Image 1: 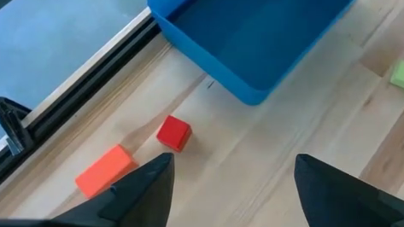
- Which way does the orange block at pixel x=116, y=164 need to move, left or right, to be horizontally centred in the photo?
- Right.
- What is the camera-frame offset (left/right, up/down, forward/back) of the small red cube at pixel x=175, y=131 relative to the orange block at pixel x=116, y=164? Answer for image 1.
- 62mm right, 36mm up and 13mm forward.
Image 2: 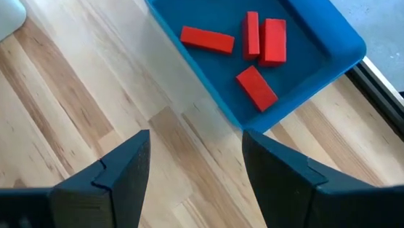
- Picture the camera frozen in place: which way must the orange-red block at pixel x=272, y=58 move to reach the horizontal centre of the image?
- Left.
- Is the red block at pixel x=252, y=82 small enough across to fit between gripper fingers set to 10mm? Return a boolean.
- False
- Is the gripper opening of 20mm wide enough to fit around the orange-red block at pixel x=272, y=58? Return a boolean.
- False
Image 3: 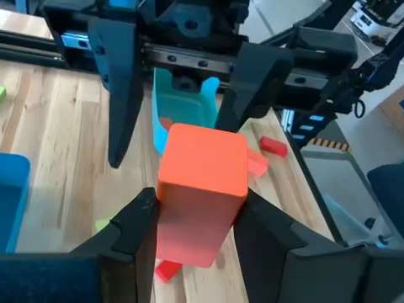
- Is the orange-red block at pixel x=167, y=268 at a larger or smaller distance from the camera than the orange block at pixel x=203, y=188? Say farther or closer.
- Farther.
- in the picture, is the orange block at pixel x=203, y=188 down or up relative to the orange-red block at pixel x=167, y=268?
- Up.
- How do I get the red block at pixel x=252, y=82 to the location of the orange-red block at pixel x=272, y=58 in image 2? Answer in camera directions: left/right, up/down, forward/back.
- 26mm right, 31mm up and 7mm back.
